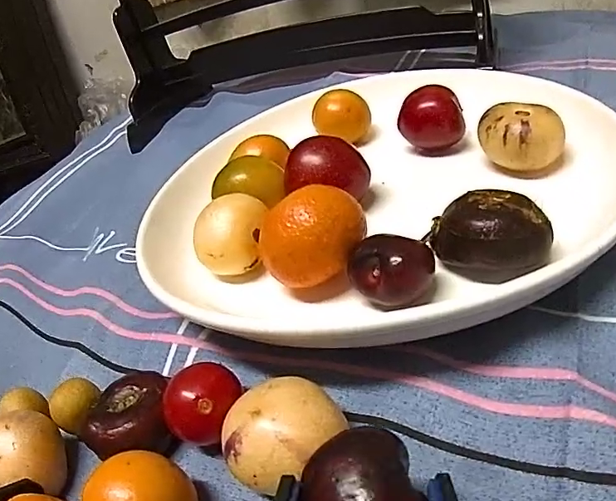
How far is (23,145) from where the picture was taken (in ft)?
4.86

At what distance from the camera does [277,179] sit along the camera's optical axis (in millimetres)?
258

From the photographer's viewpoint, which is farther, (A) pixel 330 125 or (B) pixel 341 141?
(A) pixel 330 125

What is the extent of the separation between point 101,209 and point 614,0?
97.2 cm

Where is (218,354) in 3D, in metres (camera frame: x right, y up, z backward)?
(-0.038, -0.043, -0.210)

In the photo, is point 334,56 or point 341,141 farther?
point 334,56

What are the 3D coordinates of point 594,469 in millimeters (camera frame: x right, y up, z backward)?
(81, -59, -119)

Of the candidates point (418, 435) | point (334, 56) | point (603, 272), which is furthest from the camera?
point (334, 56)

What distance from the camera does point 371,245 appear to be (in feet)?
0.61

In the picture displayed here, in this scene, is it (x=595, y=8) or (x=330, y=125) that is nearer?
(x=330, y=125)

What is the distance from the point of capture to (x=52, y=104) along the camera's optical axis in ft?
4.63

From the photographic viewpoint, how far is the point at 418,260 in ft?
0.59

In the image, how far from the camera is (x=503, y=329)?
177 millimetres

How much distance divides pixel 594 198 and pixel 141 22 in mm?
475

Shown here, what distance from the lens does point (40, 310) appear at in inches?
11.55

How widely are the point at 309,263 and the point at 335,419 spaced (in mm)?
68

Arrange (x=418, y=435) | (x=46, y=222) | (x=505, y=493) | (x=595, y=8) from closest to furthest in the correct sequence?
(x=505, y=493) < (x=418, y=435) < (x=46, y=222) < (x=595, y=8)

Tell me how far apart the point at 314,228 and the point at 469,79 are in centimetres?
19.1

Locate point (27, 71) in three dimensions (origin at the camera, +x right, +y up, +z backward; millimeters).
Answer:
(-863, 591, -1346)

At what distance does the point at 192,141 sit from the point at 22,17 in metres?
1.32

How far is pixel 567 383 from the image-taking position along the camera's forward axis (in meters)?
0.14

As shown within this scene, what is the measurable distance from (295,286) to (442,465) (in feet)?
0.31

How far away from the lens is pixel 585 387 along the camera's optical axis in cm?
14.1
